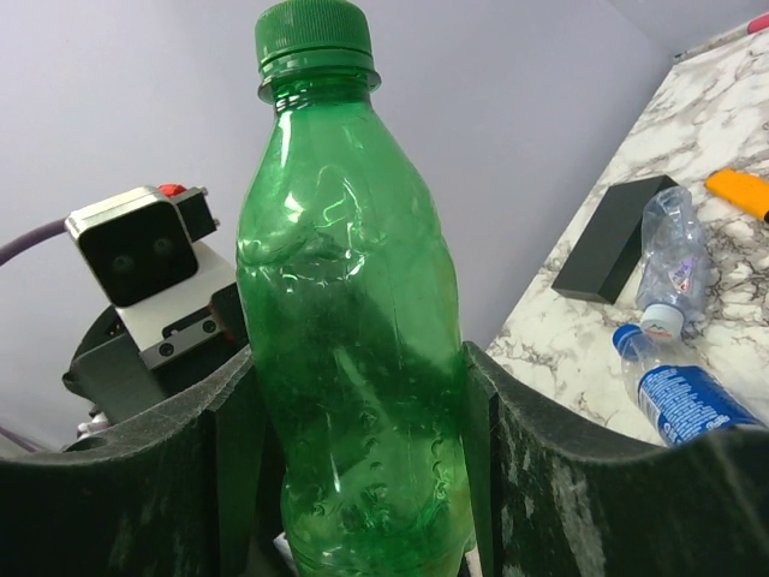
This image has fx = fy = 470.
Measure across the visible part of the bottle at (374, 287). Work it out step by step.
Real span ≈ 5.5 cm
Endpoints: (243, 302), (454, 278)
Span in pixels = sqrt((454 - 243)^2 + (302 - 278)^2) = 212 px
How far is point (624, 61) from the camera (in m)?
0.74
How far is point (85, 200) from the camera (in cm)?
64.8
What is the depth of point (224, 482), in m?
0.09
